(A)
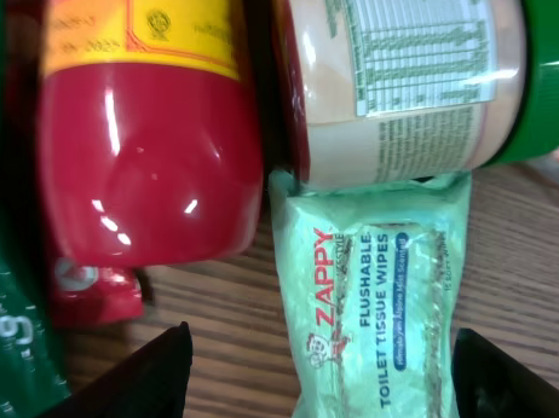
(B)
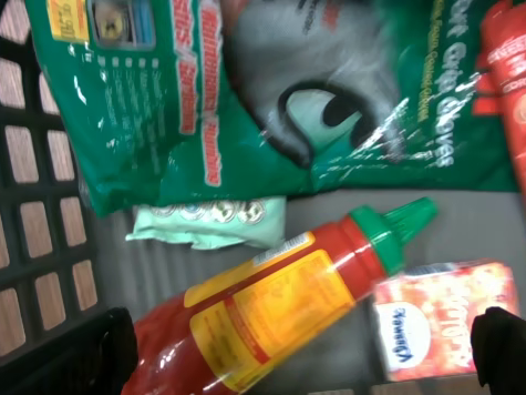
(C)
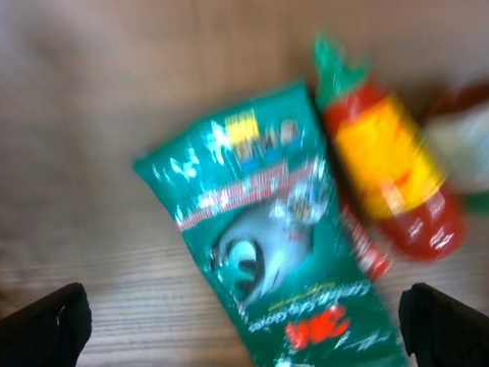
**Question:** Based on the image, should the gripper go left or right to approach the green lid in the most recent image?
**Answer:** Right

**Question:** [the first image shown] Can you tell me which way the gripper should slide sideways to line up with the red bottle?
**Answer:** Left

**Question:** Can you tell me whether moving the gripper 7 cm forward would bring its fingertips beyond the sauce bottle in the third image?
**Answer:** No

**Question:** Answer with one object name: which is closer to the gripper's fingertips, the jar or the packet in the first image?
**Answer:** The packet

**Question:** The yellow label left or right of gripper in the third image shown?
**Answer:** Right

